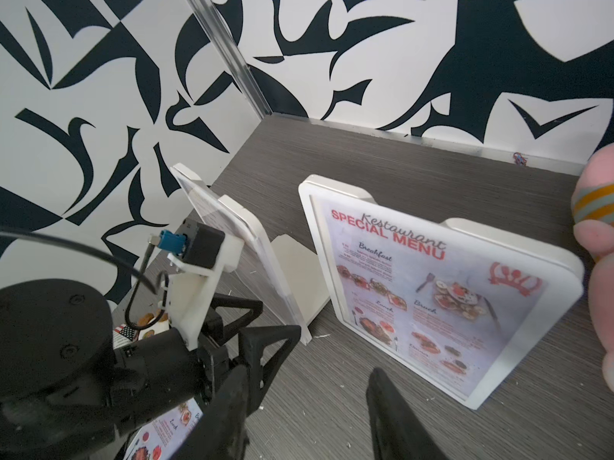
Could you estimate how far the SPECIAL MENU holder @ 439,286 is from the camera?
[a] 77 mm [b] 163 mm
b
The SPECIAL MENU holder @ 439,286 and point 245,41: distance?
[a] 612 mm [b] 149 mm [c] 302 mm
a
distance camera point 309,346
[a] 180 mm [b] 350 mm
b
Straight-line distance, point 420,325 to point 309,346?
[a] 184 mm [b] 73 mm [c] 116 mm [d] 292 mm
a
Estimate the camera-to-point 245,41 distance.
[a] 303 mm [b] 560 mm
b
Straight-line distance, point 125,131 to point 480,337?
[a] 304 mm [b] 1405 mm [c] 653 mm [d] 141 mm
c
